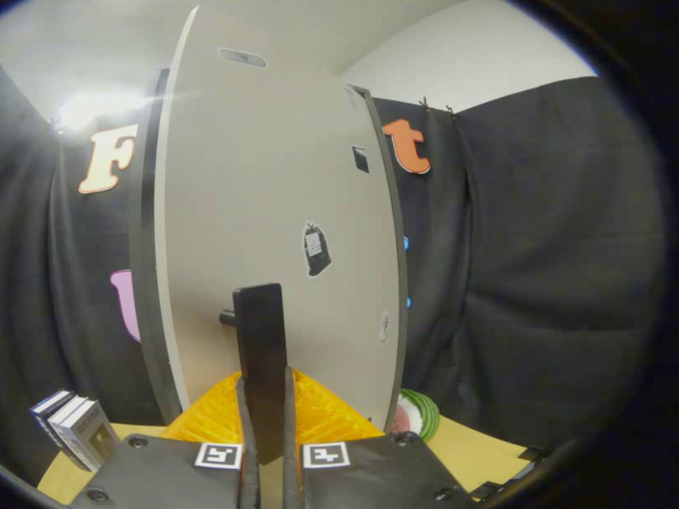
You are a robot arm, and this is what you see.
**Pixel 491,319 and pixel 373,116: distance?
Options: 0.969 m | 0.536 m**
0.969 m

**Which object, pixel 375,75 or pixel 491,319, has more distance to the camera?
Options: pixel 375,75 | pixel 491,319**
pixel 375,75

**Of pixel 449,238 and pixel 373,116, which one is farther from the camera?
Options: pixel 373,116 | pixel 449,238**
pixel 449,238

